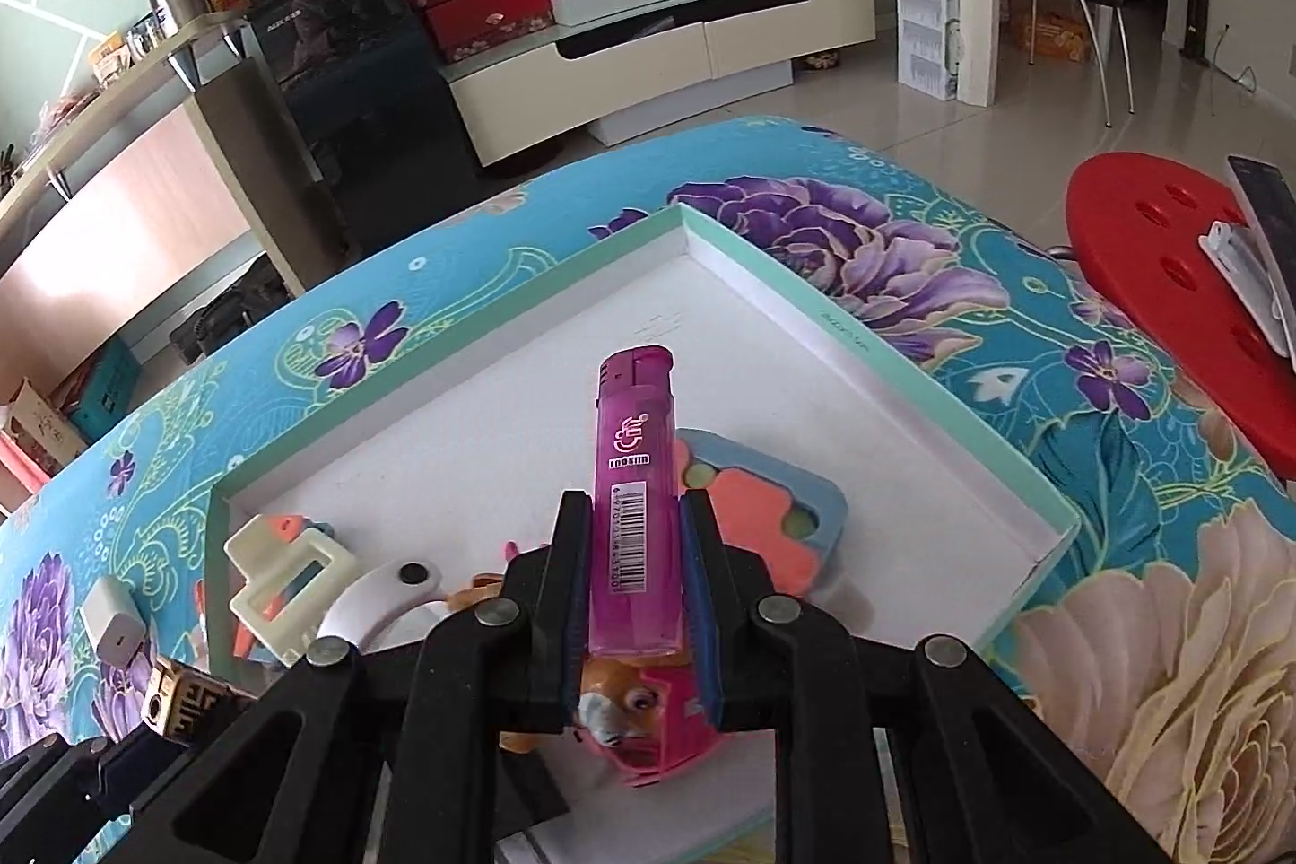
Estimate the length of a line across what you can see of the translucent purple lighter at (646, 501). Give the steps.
True size ≈ 1.8 cm
Opposite edges: (594, 501), (676, 501)
Size in the image = 676 − 594 = 82 px
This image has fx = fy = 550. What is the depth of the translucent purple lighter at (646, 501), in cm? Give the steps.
Distance from the camera = focal length × true size ÷ size in the image = 550 × 1.8 ÷ 82 = 12.1 cm
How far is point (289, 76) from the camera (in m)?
0.852
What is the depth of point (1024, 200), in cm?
94.8
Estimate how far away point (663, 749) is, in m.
0.109
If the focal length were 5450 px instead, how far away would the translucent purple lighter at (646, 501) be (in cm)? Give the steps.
Distance from the camera = focal length × true size ÷ size in the image = 5450 × 1.8 ÷ 82 = 119.6 cm
